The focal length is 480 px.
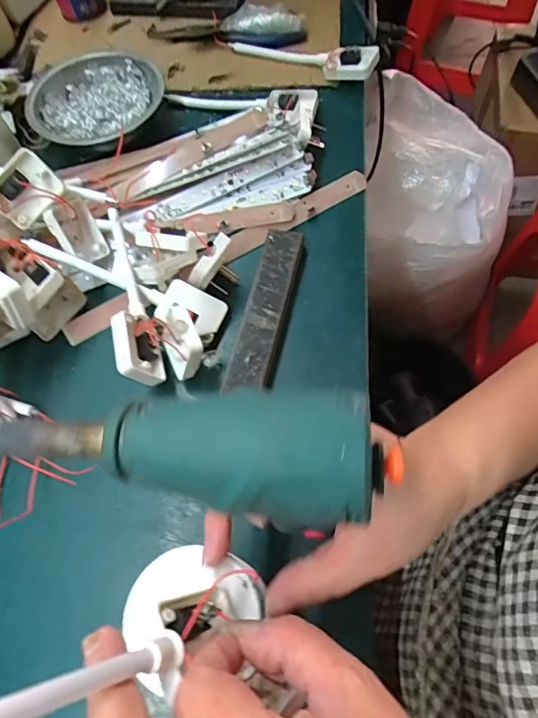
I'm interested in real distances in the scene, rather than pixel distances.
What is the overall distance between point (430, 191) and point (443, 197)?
25mm

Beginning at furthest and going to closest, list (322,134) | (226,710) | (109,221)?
(322,134) → (109,221) → (226,710)

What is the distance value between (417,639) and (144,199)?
0.392 metres

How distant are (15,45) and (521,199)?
97.8cm

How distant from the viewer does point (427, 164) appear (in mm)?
654

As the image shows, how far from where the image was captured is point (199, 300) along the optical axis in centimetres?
36.8

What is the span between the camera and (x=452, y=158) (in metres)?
0.661

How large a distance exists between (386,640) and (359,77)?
488mm

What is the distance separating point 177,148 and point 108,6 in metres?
0.259

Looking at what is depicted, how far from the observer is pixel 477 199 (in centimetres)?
63.5

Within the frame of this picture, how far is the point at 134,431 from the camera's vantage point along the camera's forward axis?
0.511 feet

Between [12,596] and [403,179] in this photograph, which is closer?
[12,596]

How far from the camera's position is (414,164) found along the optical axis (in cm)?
65.0

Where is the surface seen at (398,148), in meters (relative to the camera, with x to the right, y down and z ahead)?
(0.177, -0.288, 0.652)

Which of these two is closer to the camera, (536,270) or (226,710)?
(226,710)

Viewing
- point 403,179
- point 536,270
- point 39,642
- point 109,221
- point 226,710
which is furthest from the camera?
point 536,270

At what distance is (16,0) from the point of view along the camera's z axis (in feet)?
1.675

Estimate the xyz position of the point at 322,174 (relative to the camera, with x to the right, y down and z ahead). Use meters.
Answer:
(0.048, -0.164, 0.422)

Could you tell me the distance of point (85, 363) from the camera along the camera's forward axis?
0.371 m

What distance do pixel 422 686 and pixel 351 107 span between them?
477mm

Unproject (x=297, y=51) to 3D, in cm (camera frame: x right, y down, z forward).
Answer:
(2.9, -30.5, 47.2)

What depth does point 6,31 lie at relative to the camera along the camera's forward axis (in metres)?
0.517

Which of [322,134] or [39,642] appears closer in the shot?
[39,642]
